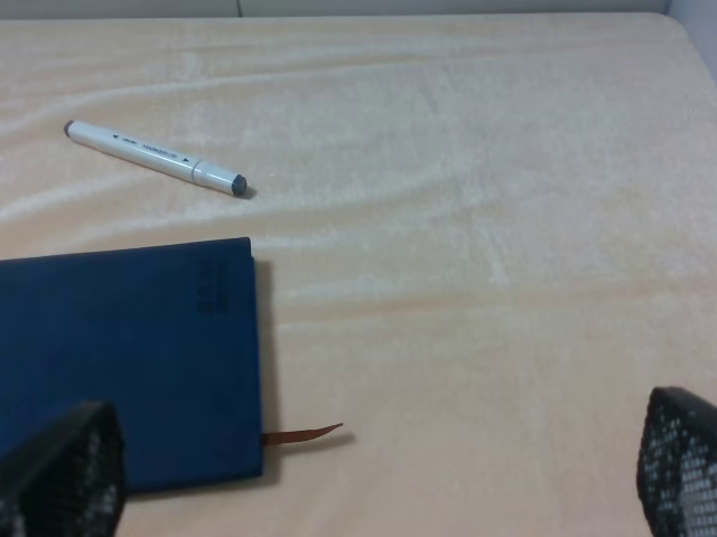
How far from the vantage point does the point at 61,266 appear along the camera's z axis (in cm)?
42.6

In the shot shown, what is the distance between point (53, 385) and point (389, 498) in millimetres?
192

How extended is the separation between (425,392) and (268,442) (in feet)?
0.308

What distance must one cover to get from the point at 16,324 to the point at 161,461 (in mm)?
128

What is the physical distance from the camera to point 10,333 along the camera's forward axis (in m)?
0.397

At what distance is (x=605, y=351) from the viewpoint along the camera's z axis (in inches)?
16.31

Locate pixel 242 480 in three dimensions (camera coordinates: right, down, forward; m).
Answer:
(-0.062, 0.111, 0.360)

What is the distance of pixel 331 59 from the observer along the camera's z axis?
594 millimetres

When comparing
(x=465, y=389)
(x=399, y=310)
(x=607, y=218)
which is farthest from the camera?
(x=607, y=218)

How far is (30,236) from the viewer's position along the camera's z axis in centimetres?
46.4

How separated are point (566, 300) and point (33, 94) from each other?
0.444 metres

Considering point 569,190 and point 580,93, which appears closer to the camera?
point 569,190

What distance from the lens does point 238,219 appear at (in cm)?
47.7

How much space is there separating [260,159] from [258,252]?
92 millimetres

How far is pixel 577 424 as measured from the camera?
384 mm

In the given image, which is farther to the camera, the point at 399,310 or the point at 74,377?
the point at 399,310

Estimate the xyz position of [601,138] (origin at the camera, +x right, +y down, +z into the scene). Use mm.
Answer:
(188, -103, 537)

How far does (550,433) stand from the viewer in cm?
38.0

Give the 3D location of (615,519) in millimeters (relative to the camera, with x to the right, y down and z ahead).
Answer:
(130, 128, 352)

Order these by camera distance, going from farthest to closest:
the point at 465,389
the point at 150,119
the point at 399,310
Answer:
the point at 150,119, the point at 399,310, the point at 465,389

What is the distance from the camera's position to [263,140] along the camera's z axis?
0.529 metres

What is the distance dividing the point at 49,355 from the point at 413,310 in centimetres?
21.4

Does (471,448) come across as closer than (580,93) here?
Yes
